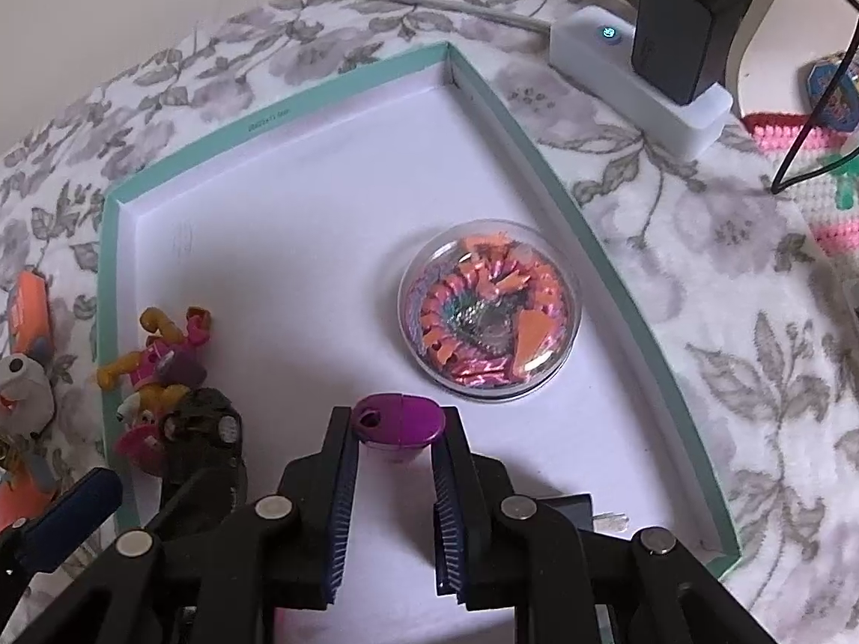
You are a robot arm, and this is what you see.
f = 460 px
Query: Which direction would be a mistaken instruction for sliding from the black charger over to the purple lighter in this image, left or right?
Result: Right.
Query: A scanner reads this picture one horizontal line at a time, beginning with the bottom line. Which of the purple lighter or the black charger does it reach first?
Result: The purple lighter.
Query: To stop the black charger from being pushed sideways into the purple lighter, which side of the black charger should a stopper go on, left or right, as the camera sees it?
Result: Left.
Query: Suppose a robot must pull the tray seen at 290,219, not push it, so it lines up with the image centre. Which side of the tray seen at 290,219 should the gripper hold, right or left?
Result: Right.
